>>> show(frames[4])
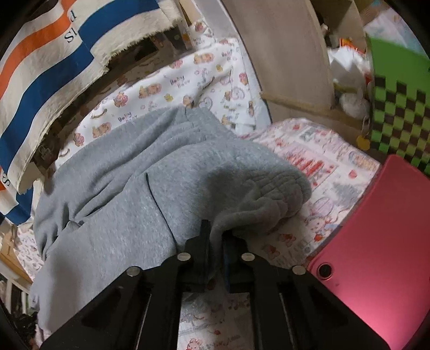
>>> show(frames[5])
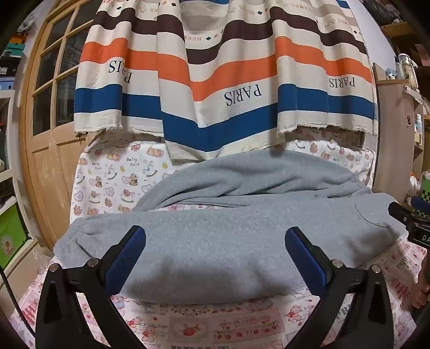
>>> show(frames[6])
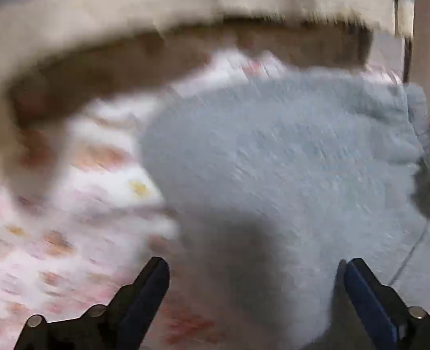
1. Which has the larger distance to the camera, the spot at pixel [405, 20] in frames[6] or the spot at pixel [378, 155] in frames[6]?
the spot at pixel [405, 20] in frames[6]
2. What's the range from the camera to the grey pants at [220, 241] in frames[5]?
24.2 centimetres
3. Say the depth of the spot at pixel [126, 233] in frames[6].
24.0 centimetres
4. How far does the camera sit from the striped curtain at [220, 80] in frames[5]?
33.3 centimetres
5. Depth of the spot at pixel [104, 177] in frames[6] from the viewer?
19.7 centimetres
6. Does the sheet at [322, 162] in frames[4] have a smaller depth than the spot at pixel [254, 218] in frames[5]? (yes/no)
yes
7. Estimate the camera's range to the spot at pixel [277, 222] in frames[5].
27.4 centimetres
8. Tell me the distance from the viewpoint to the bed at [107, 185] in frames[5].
41.4 centimetres
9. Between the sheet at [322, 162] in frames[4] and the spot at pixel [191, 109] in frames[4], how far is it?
26.0 centimetres
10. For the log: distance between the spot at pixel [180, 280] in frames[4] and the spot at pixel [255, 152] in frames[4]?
11.9 centimetres
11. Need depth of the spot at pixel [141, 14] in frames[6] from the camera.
12.1 centimetres
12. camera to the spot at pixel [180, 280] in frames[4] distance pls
6.6 centimetres
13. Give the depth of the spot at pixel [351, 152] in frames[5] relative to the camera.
43.4 centimetres
